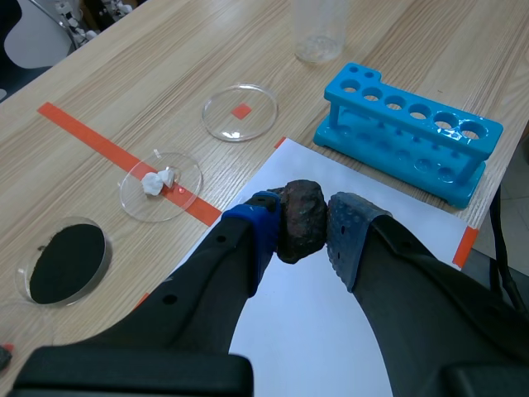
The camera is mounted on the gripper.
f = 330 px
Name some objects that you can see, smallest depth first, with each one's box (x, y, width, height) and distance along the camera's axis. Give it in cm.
white paper sheet: [230, 140, 237, 257], 26.4 cm
clear petri dish: [0, 301, 54, 82], 28.9 cm
clear petri dish: [15, 217, 97, 90], 29.8 cm
black powder: [30, 224, 76, 80], 31.5 cm
blue test tube rack: [313, 63, 190, 145], 32.5 cm
white chunk: [141, 172, 23, 24], 34.0 cm
clear petri dish: [120, 150, 83, 72], 34.1 cm
white chunk: [158, 168, 17, 21], 34.4 cm
clear plastic cup: [290, 0, 60, 63], 39.2 cm
clear petri dish: [202, 84, 76, 58], 40.0 cm

